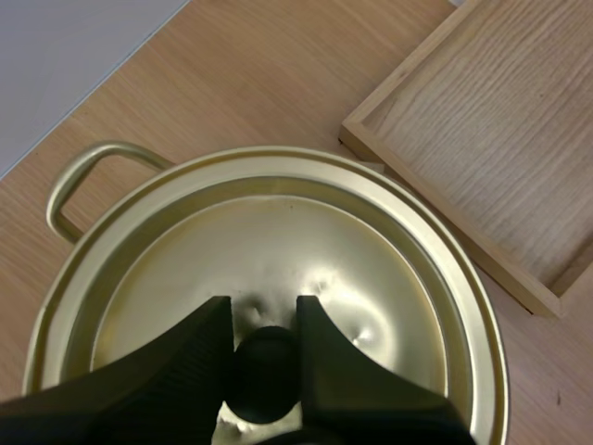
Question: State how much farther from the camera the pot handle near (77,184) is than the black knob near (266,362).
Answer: About 0.036 m

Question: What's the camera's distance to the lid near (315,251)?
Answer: About 0.144 m

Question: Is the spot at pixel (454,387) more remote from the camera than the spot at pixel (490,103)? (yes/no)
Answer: No

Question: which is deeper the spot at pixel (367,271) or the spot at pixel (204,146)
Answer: The spot at pixel (204,146)

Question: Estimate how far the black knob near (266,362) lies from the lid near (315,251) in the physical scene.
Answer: About 0.048 m

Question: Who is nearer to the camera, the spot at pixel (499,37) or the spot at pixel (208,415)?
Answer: The spot at pixel (208,415)

